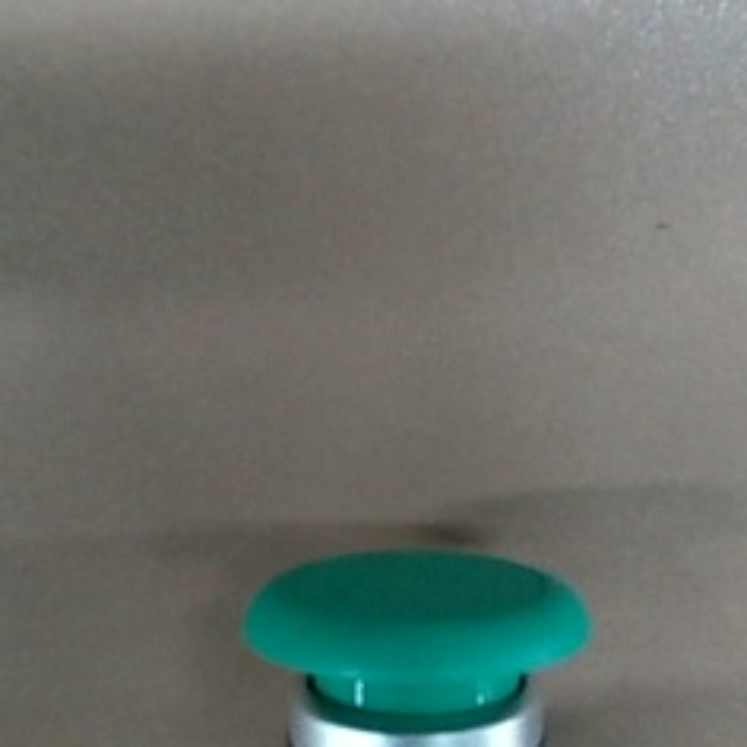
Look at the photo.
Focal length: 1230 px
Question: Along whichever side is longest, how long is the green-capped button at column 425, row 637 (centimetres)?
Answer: 3.7

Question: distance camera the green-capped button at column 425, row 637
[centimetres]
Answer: 12.9

